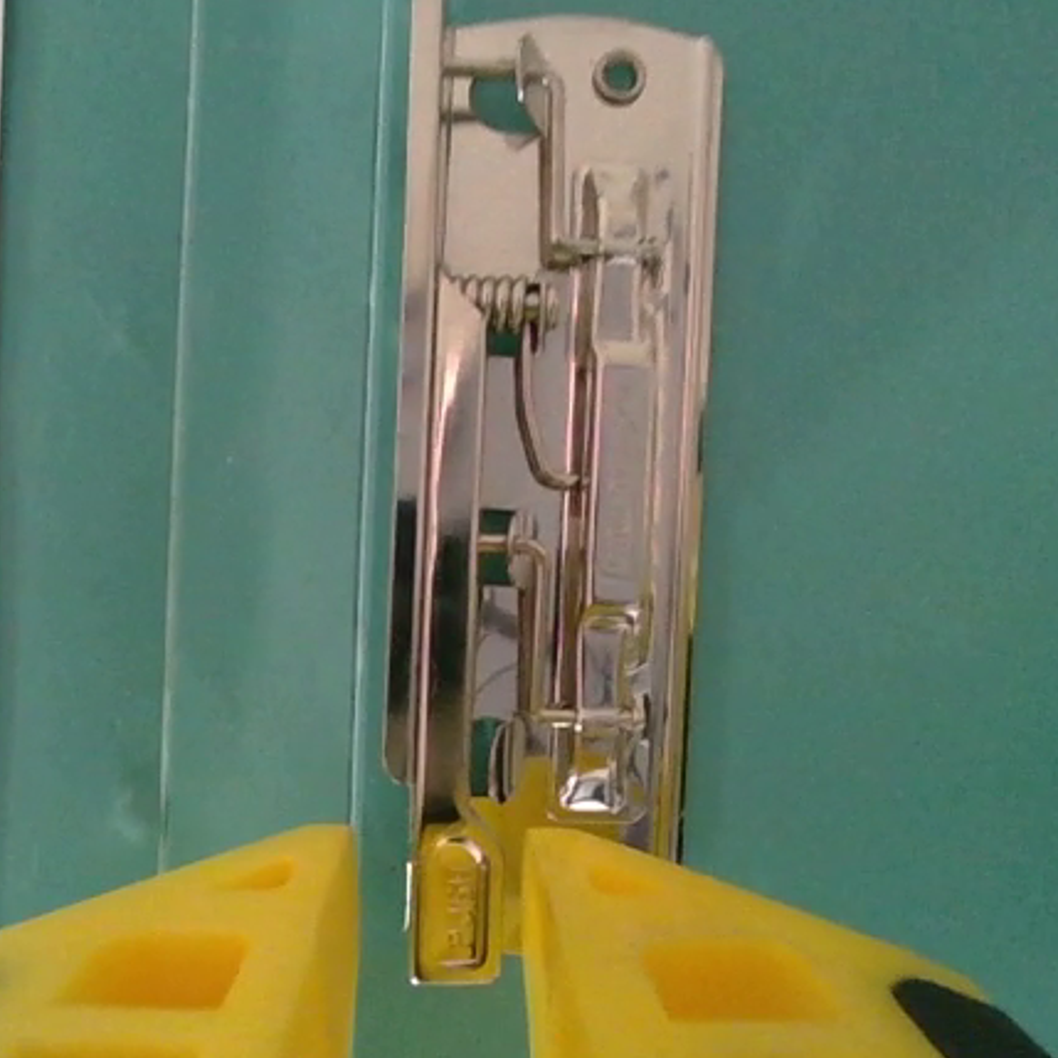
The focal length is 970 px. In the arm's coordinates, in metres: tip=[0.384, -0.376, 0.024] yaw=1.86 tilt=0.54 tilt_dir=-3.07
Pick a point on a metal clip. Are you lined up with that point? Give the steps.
Metal clip: at (561, 432)
Spot straight below the gripper: (441, 873)
Gap right in the image ≈ 0.012 m
Gap up in the image ≈ 0.044 m
Image right, in the arm's axes = (cos(yaw), sin(yaw)) = (cos(1.86), sin(1.86)) = (-0.285, 0.958)
Image up, in the arm's axes = (-sin(yaw), cos(yaw)) = (-0.958, -0.285)
Move = gap right × image right + gap up × image up = 0.012 × (-0.285, 0.958) + 0.044 × (-0.958, -0.285) = (-0.046, -0.001) m
Goal = tip + move = (0.384, -0.376) + (-0.046, -0.001) = (0.338, -0.377) m
Distance to move = √((-0.046)² + (-0.001)²) = 0.046 m
Lined up (within 0.02 m)? 0.046 ≥ 0.02, so no
